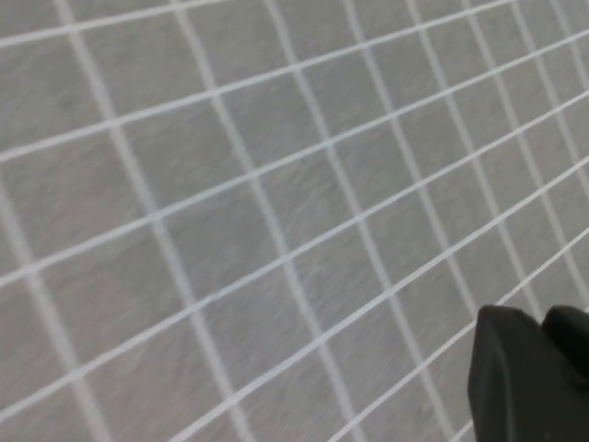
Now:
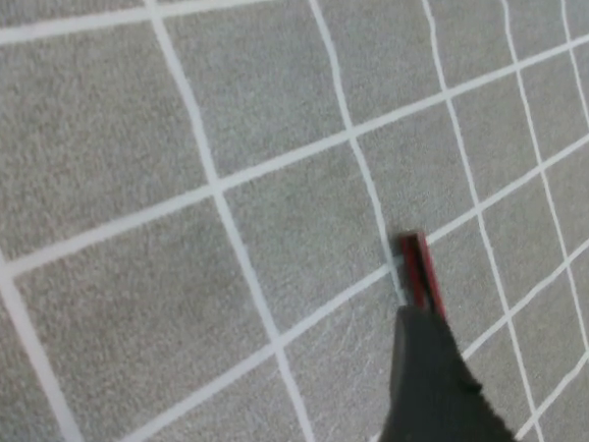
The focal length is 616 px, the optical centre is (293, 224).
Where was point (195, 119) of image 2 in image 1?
[200, 57]
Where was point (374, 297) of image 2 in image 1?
[317, 159]
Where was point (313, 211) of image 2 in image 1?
[273, 108]
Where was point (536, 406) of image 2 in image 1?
[451, 243]
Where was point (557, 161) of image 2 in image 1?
[461, 88]
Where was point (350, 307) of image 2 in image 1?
[300, 162]
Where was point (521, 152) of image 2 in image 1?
[427, 81]
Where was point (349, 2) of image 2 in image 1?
out of view
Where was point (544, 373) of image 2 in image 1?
[457, 223]
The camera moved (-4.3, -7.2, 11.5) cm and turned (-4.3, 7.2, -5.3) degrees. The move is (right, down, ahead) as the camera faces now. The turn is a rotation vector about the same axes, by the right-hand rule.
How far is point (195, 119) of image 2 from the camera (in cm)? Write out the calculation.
In image 1: (200, 57)
Lens distortion: small
With the camera's turn undone = (200, 57) rotated by (4.3, -7.2, 5.3) degrees = (135, -11)
Parallax in y = -11 − 119 = -130 px
Pixels from centre = -11 − 224 = -235 px
Depth = (focal length × move down − pixels from centre × move ahead) / parallax = (616 × (-7.2) − (-235) × 11.5) / (-130) = (-4435.2 − (-2702.5)) / (-130) = -1732.7 / (-130) = 13.3 cm
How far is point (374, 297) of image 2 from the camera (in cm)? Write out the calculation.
In image 1: (317, 159)
Lens distortion: small
With the camera's turn undone = (317, 159) rotated by (4.3, -7.2, 5.3) degrees = (248, 111)
Parallax in y = 111 − 297 = -186 px
Pixels from centre = 111 − 224 = -113 px
Depth = (focal length × move down − pixels from centre × move ahead) / parallax = (616 × (-7.2) − (-113) × 11.5) / (-186) = (-4435.2 − (-1299.5)) / (-186) = -3135.7 / (-186) = 16.9 cm
